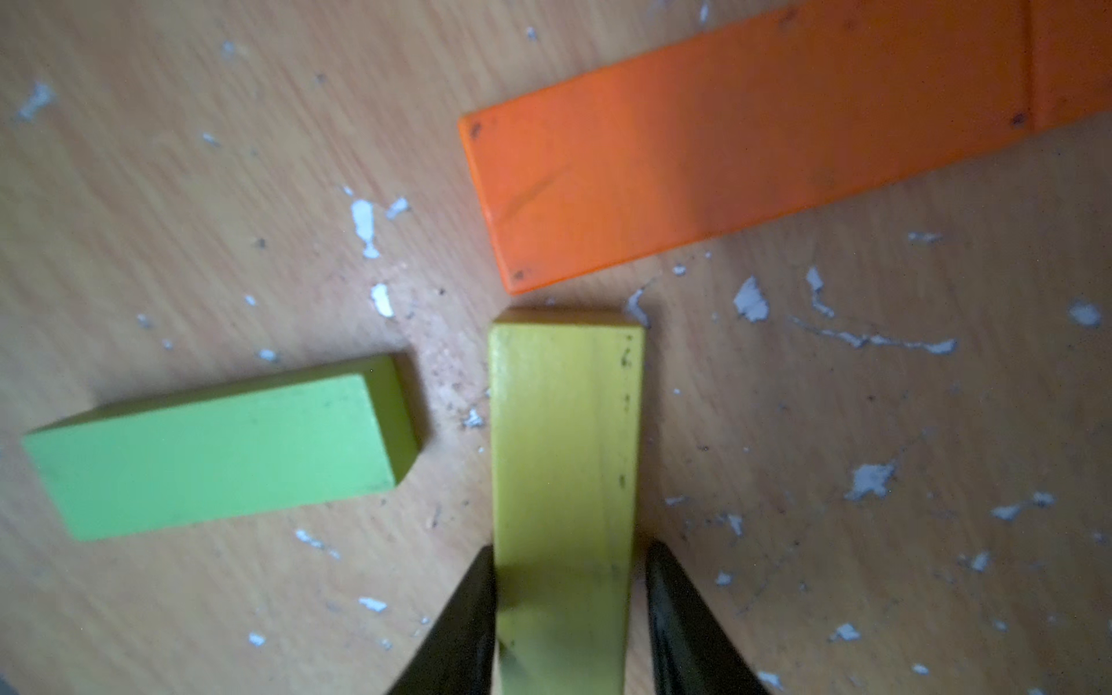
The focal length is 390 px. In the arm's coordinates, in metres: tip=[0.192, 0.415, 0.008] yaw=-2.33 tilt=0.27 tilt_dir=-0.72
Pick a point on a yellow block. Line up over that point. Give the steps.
Yellow block: pixel (577, 505)
Where the gripper would land: (561, 567)
Gap right in the image ≈ 0.003 m
Gap up in the image ≈ 0.023 m
Image right, in the arm's axes = (cos(yaw), sin(yaw)) = (cos(-2.33), sin(-2.33)) = (-0.688, -0.725)
Image up, in the arm's axes = (-sin(yaw), cos(yaw)) = (0.725, -0.688)
Move = gap right × image right + gap up × image up = 0.003 × (-0.688, -0.725) + 0.023 × (0.725, -0.688) = (0.015, -0.018) m
Target = tip + move = (0.192, 0.415) + (0.015, -0.018) = (0.207, 0.397) m
Length of the move = √(0.015² + (-0.018)²) = 0.023 m
Lined up before the move (within 0.02 m)? 0.023 ≥ 0.02, so no
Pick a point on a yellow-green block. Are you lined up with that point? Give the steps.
Yellow-green block: pixel (299, 438)
Where the gripper would land: (561, 567)
Gap right in the image ≈ -0.054 m
Gap up in the image ≈ 0.034 m
Image right, in the arm's axes = (cos(yaw), sin(yaw)) = (cos(-2.33), sin(-2.33)) = (-0.688, -0.725)
Image up, in the arm's axes = (-sin(yaw), cos(yaw)) = (0.725, -0.688)
Move = gap right × image right + gap up × image up = -0.054 × (-0.688, -0.725) + 0.034 × (0.725, -0.688) = (0.062, 0.016) m
Target = tip + move = (0.192, 0.415) + (0.062, 0.016) = (0.254, 0.431) m
Length of the move = √(0.062² + 0.016²) = 0.064 m
Lined up (within 0.02 m)? 0.064 ≥ 0.02, so no
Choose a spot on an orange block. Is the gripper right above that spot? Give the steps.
Orange block: pixel (828, 97)
Where the gripper would land: (561, 567)
Gap right in the image ≈ 0.043 m
Gap up in the image ≈ 0.093 m
Image right, in the arm's axes = (cos(yaw), sin(yaw)) = (cos(-2.33), sin(-2.33)) = (-0.688, -0.725)
Image up, in the arm's axes = (-sin(yaw), cos(yaw)) = (0.725, -0.688)
Move = gap right × image right + gap up × image up = 0.043 × (-0.688, -0.725) + 0.093 × (0.725, -0.688) = (0.038, -0.095) m
Target = tip + move = (0.192, 0.415) + (0.038, -0.095) = (0.230, 0.320) m
Length of the move = √(0.038² + (-0.095)²) = 0.102 m
Lined up (within 0.02 m)? 0.102 ≥ 0.02, so no
